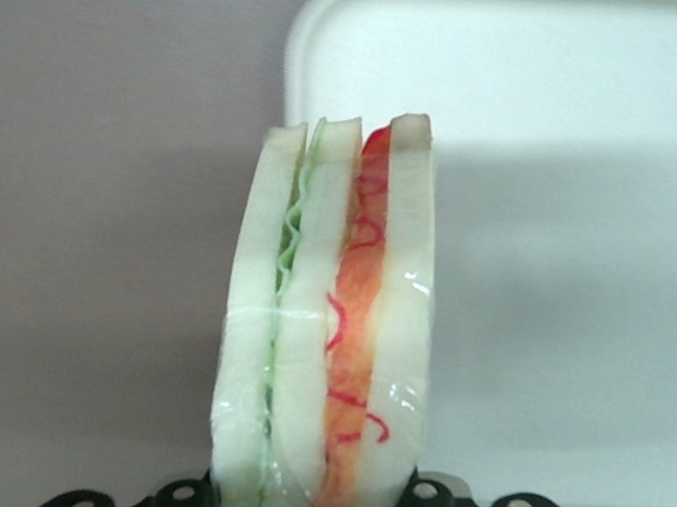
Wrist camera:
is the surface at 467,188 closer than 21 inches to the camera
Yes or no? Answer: Yes.
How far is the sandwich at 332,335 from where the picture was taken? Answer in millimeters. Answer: 123
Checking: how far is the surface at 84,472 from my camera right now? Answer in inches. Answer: 11.8
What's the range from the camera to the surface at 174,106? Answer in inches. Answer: 9.4
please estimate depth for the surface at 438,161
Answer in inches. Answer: 9.2
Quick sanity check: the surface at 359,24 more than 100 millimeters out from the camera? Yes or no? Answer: Yes.
